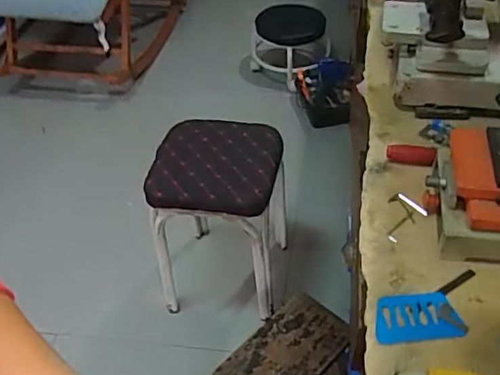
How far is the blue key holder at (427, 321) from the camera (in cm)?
57.1
